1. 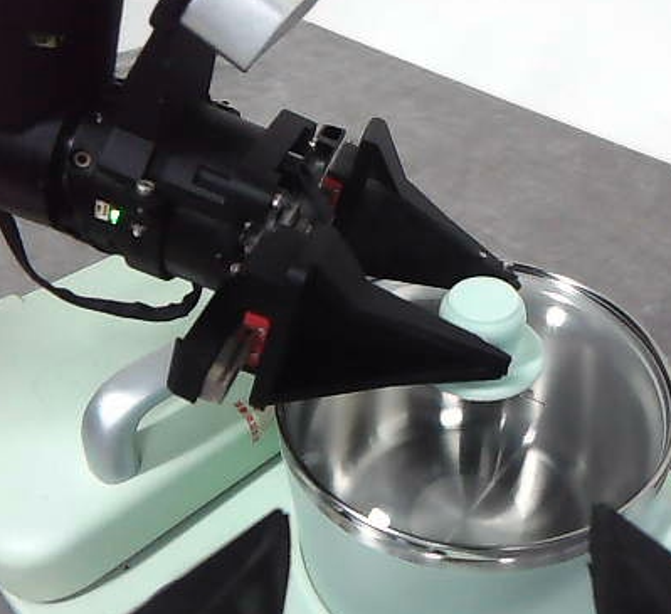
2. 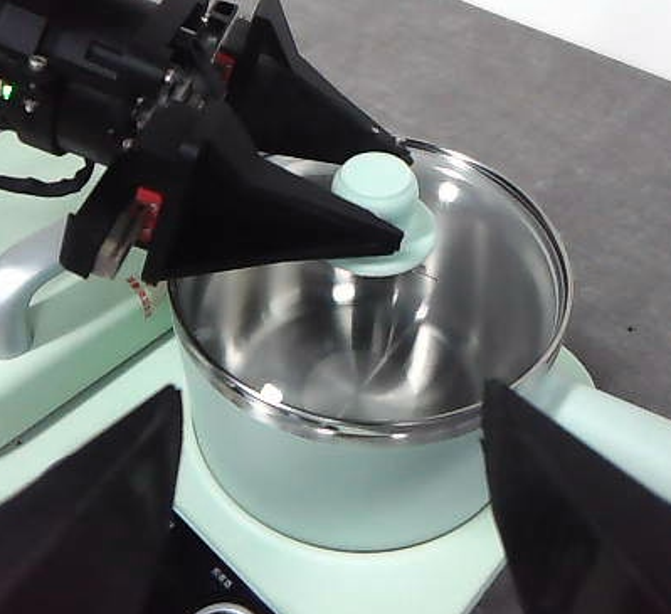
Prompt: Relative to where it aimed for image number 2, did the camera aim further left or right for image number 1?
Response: Left.

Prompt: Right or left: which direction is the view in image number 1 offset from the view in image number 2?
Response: Left.

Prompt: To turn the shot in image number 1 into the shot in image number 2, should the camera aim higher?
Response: No.

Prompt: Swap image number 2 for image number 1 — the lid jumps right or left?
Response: Right.

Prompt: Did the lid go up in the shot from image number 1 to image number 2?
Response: Yes.

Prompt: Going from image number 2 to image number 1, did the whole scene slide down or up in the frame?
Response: Down.

